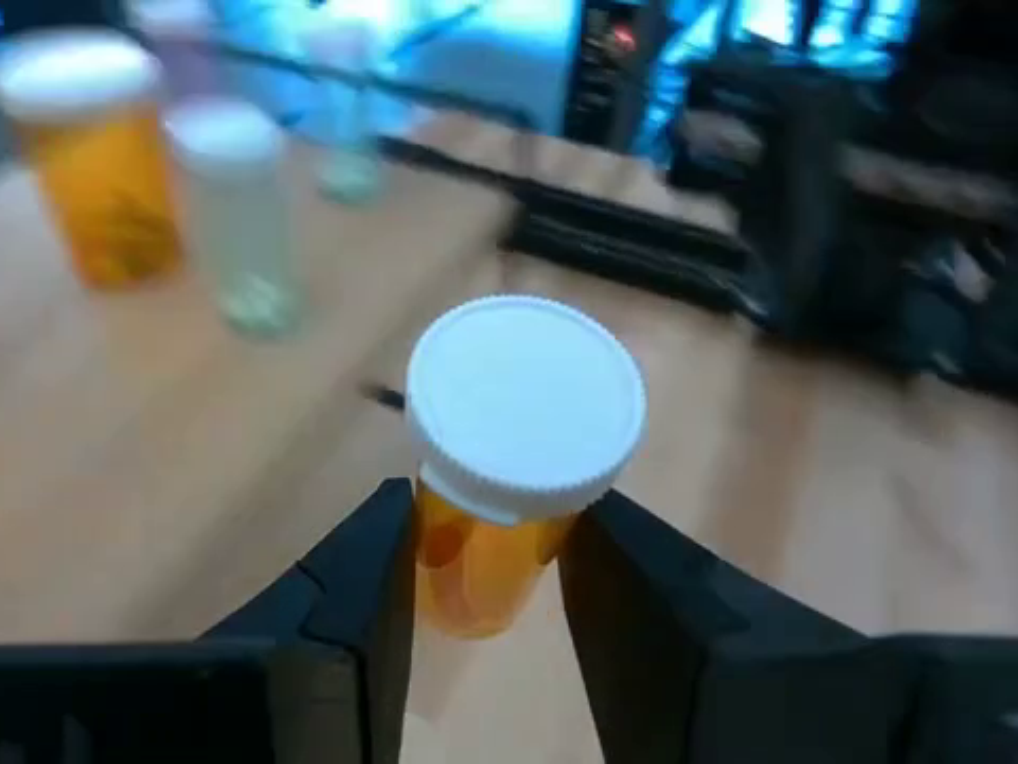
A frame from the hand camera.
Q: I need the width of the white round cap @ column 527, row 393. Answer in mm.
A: 26
